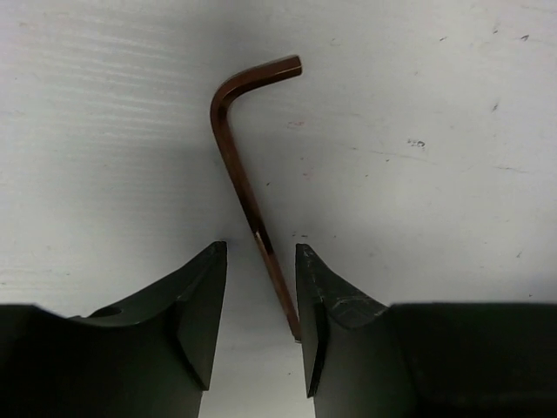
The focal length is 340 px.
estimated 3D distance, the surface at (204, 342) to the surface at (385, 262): 10.1 centimeters.
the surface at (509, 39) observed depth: 11.5 centimeters.
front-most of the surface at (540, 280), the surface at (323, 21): The surface at (323, 21).
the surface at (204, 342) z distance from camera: 10.6 centimeters.
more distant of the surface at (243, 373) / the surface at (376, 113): The surface at (243, 373).
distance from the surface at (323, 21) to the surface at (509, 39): 6.6 centimeters.
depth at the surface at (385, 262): 16.9 centimeters.
